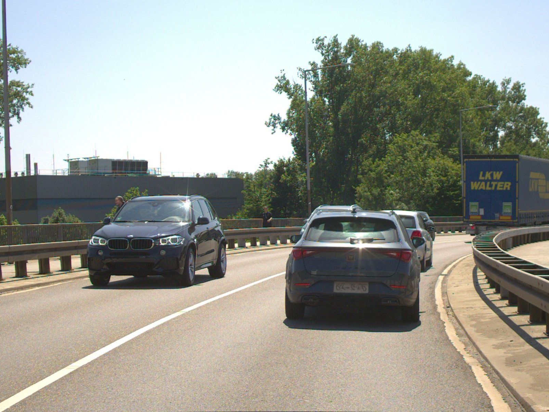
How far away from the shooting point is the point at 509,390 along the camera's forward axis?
374 inches

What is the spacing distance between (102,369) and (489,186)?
44909 millimetres

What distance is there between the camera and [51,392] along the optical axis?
931cm

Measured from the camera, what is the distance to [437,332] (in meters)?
14.5

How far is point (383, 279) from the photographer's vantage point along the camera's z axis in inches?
549

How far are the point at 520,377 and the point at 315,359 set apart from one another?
2.31 m

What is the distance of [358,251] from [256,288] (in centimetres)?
797

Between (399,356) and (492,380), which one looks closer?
(492,380)

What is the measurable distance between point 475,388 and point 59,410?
3.43 meters

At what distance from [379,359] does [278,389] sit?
231 centimetres

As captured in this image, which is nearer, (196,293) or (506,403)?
(506,403)

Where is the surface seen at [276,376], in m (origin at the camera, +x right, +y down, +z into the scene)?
(0.02, 1.51, 10.49)

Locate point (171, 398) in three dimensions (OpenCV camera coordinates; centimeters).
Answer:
(-80, 149, 917)

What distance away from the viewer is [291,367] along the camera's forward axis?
11.0 m

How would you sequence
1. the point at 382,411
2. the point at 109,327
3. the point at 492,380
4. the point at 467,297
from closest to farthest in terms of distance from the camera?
the point at 382,411 → the point at 492,380 → the point at 109,327 → the point at 467,297

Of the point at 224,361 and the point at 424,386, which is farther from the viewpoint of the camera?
the point at 224,361

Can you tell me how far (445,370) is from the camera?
36.2 feet

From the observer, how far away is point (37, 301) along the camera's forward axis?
18.7 m

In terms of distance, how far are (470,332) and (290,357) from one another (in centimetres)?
329

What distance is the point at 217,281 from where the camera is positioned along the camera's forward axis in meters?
24.3

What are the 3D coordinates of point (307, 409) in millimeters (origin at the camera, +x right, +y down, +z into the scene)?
(249, 1513, 8793)

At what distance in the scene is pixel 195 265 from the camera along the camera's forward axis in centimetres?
2210

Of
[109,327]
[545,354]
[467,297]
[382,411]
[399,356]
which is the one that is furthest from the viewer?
[467,297]
